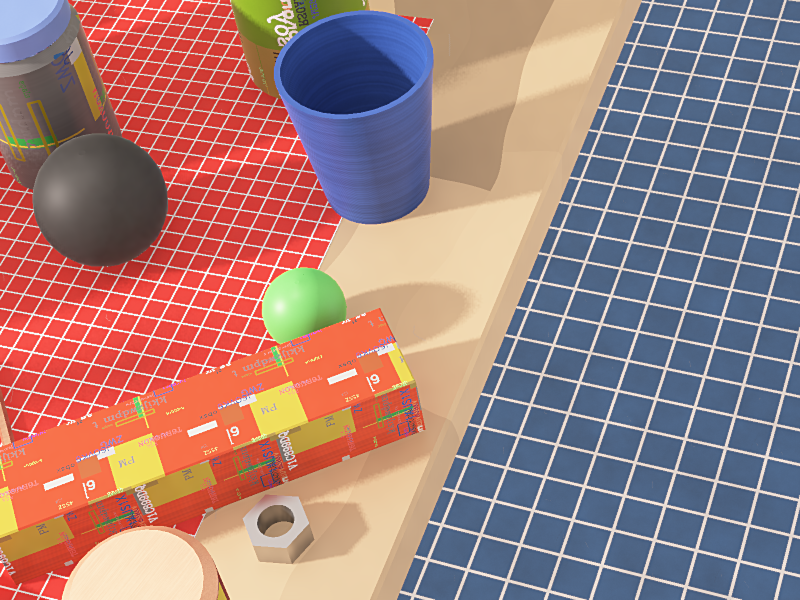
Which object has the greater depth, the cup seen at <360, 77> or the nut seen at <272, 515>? cup
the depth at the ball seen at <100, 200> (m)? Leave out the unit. 0.738
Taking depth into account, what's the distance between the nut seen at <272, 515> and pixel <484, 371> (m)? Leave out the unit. 0.132
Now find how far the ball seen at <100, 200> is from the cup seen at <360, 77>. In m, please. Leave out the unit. 0.147
